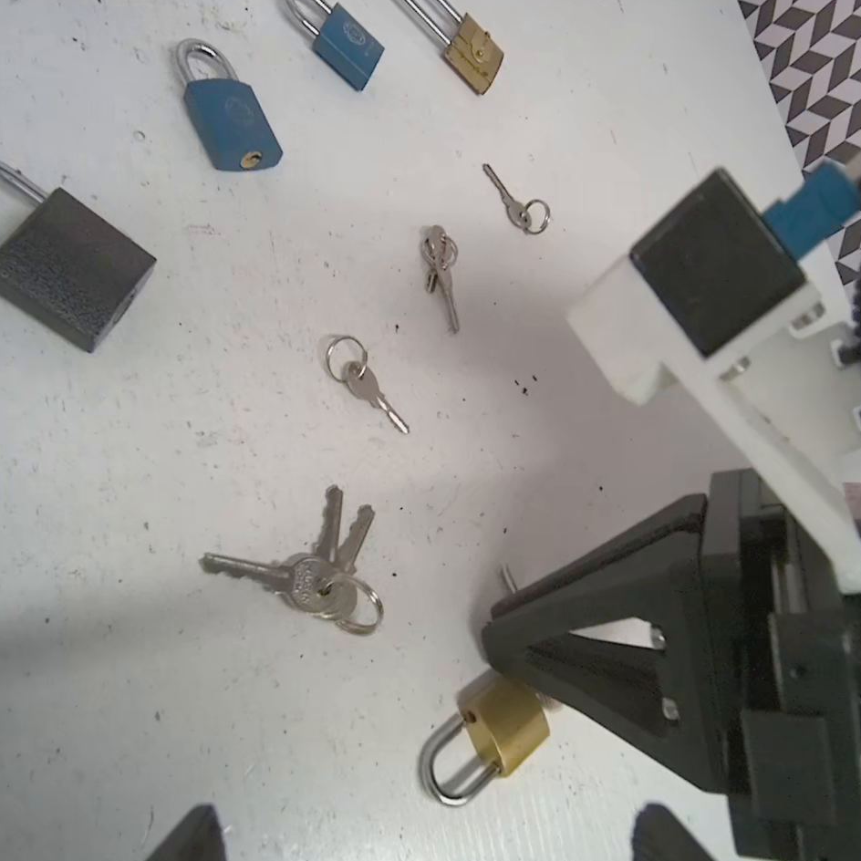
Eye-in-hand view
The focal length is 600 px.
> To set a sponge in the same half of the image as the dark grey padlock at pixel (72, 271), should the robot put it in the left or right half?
Left.
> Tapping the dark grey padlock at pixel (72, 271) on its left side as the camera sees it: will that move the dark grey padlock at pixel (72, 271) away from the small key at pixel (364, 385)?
No.
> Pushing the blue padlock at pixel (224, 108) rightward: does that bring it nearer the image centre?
Yes.
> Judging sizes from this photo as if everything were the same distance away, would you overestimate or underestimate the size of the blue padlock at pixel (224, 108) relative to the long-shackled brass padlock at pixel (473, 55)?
Overestimate.
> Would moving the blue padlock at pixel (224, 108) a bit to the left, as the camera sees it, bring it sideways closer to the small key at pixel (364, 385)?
No.
